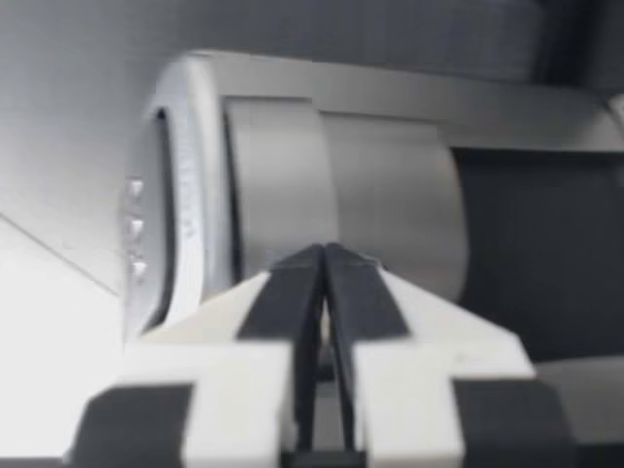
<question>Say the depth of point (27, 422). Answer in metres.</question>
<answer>roughly 0.533 metres</answer>
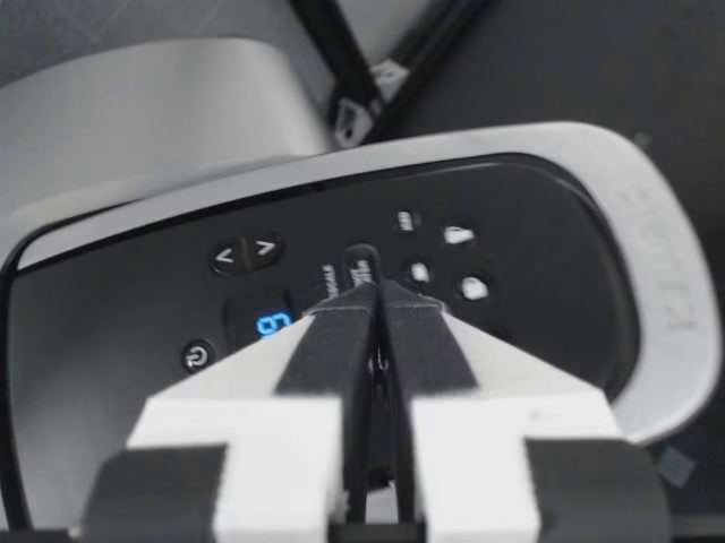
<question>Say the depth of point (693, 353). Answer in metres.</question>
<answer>roughly 0.190 metres</answer>
